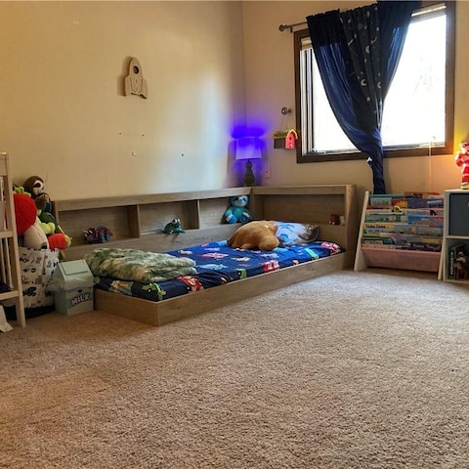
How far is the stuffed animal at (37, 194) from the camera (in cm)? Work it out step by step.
Endpoints: (31, 176), (42, 211)
Real span: about 25.1 cm
Span in the image = sqrt((42 - 31)^2 + (211 - 176)^2) = 37 px
Focal length: about 480 px
Depth = focal length * real span / span in the image = 480 * 25.1 / 37 = 325.6 cm
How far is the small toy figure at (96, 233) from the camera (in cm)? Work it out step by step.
Endpoints: (83, 235), (112, 233)
Real span: about 21.7 cm
Span in the image = sqrt((112 - 83)^2 + (235 - 233)^2) = 29 px
Depth = focal length * real span / span in the image = 480 * 21.7 / 29 = 359.2 cm
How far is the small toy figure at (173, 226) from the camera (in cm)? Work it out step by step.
Endpoints: (162, 231), (184, 231)
Real span: about 18.6 cm
Span in the image = 184 - 162 = 22 px
Depth = focal length * real span / span in the image = 480 * 18.6 / 22 = 405.8 cm
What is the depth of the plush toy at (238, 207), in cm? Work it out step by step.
Endpoints: (241, 195), (241, 223)
Real span: about 27.4 cm
Span in the image = 223 - 195 = 28 px
Depth = focal length * real span / span in the image = 480 * 27.4 / 28 = 469.7 cm
